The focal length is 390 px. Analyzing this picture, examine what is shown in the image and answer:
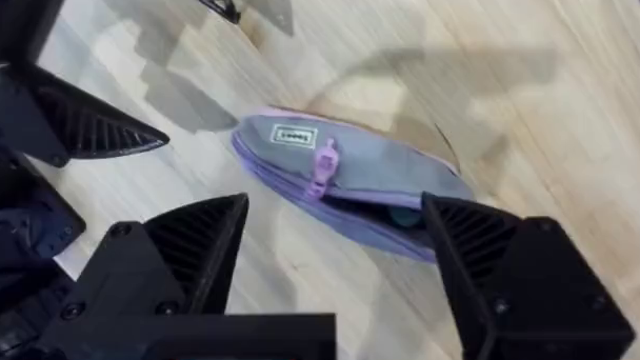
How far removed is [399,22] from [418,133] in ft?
0.338

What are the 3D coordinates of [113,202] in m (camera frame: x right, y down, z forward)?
(-0.234, 0.026, 0.443)

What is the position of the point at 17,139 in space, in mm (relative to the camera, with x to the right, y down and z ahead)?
(-184, -25, 239)

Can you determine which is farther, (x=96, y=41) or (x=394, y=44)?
(x=96, y=41)

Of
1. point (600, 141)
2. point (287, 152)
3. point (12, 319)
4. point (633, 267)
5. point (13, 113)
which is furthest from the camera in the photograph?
point (12, 319)

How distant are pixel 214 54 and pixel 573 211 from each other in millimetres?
380

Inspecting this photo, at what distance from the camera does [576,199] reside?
36.1cm

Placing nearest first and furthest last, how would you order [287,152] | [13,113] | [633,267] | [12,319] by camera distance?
[13,113] → [287,152] → [633,267] → [12,319]

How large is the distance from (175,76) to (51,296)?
1.692 m

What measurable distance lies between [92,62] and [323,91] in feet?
0.801

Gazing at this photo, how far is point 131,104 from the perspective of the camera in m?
0.408

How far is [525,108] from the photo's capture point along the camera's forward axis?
0.347 metres

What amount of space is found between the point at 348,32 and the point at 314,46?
35 millimetres

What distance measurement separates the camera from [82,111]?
0.249 metres

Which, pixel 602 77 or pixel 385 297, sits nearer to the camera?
pixel 602 77

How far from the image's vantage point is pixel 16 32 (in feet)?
0.729

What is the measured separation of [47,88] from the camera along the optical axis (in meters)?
0.237

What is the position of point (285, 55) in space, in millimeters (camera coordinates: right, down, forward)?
(-33, -120, 369)

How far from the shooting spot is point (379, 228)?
1.028 feet

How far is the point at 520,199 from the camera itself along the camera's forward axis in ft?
1.213

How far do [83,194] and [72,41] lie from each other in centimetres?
16.7

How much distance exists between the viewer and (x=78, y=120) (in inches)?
9.82

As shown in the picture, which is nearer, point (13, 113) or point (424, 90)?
point (13, 113)
